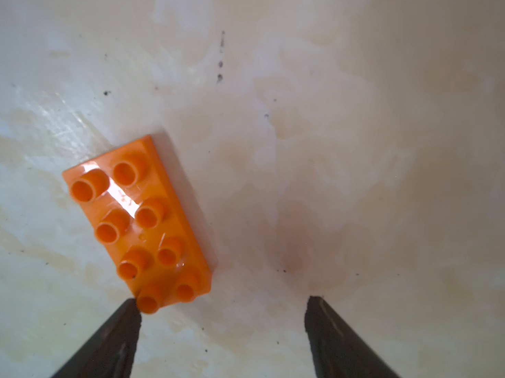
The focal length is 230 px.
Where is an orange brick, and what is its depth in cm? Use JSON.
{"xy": [120, 186], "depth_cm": 8.1}
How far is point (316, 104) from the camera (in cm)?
8.5
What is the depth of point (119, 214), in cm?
8.8
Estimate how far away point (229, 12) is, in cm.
7.6
